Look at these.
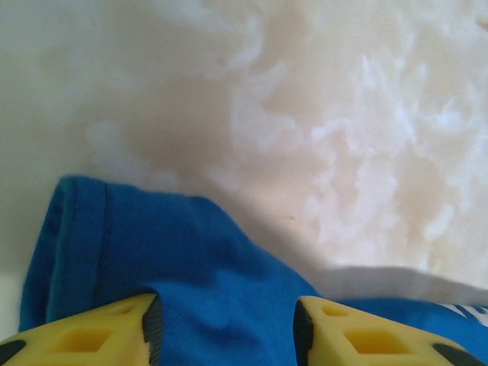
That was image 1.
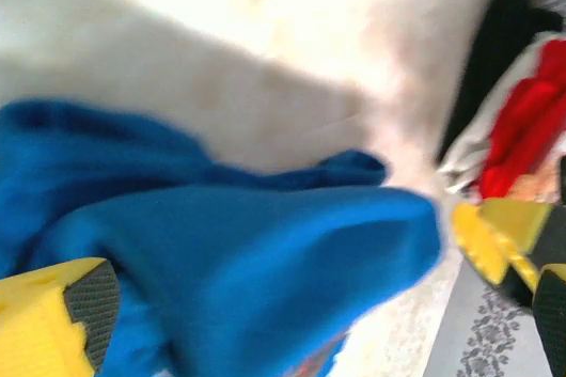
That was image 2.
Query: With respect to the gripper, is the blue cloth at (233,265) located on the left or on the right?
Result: left
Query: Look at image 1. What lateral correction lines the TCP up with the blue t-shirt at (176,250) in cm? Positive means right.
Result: -1.6
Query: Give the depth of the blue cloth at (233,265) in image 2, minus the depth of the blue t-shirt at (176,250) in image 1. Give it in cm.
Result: 3.7
